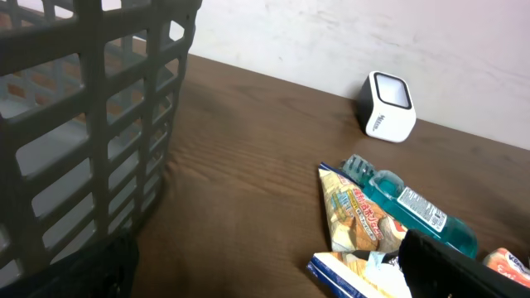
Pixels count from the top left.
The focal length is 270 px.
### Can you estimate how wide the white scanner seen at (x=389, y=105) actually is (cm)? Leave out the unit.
12.3

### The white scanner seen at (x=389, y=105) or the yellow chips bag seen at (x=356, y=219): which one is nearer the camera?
yellow chips bag

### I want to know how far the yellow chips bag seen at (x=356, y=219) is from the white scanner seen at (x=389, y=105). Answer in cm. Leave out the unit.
27.8

